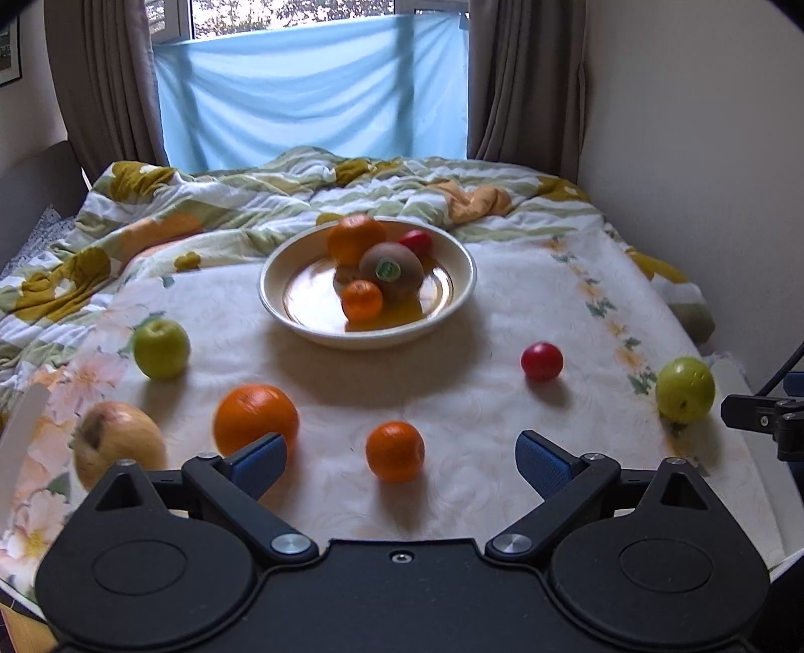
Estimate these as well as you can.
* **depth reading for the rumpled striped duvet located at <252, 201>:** 34.9 in.
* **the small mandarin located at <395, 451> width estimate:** 1.4 in.
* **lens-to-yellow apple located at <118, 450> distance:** 6.7 in.
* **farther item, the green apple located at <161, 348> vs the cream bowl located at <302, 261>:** The cream bowl.
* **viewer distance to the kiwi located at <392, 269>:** 12.3 in.
